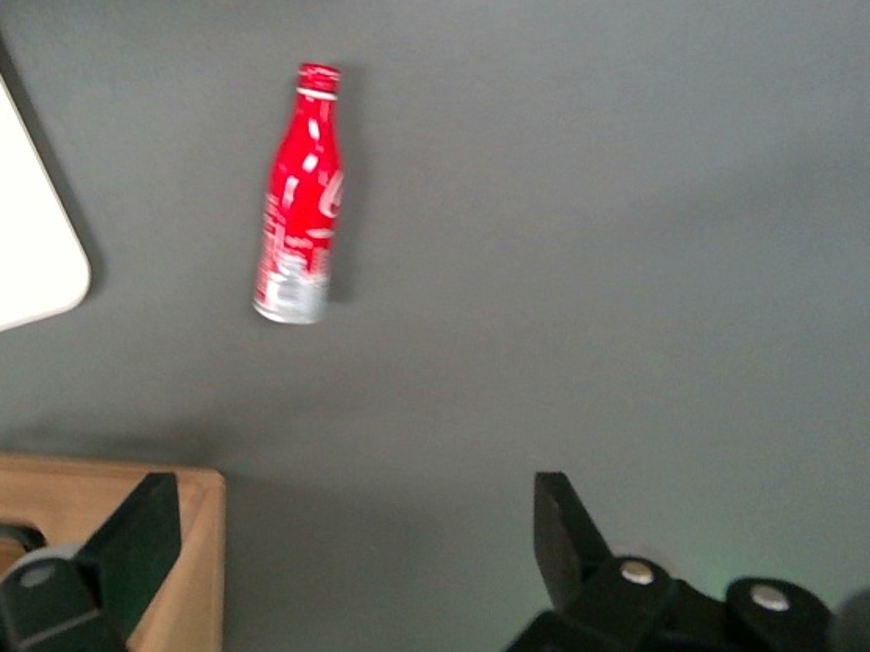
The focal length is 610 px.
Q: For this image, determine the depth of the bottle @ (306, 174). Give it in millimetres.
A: Maybe 424 mm.
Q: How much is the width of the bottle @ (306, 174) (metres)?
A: Best guess: 0.050 m.
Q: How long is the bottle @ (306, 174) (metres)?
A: close to 0.190 m
